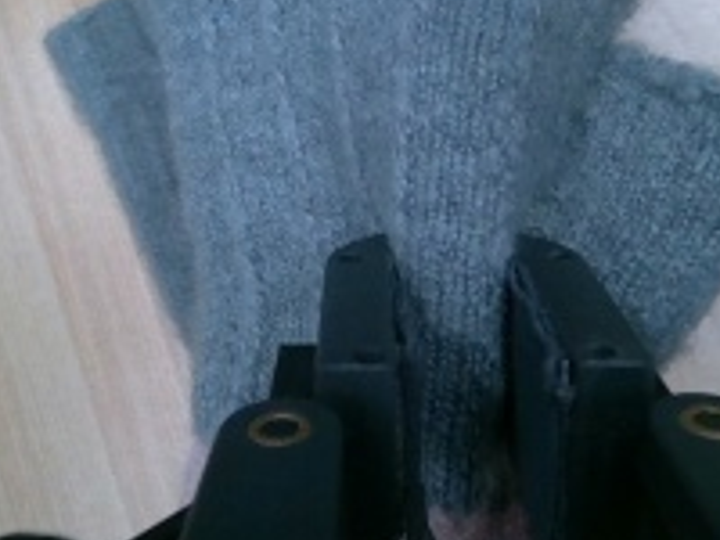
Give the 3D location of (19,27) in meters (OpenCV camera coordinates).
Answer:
(-0.086, -0.062, 0.199)

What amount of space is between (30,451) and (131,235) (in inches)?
2.28

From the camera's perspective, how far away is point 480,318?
9.3 centimetres

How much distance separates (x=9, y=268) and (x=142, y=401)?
47mm

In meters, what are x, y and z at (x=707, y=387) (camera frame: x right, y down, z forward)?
(0.080, 0.027, 0.178)

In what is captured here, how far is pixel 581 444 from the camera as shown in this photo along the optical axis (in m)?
0.07

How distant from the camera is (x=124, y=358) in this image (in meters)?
0.19

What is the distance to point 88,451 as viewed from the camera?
0.19 m

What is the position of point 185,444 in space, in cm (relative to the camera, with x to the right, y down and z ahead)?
(-4.2, 4.2, 18.9)

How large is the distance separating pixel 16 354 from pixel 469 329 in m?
0.14

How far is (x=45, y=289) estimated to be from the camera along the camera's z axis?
0.20 meters

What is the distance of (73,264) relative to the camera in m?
0.19

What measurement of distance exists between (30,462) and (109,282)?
48mm

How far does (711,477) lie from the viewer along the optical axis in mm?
61

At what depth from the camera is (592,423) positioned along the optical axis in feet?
0.23

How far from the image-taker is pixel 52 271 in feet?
0.64
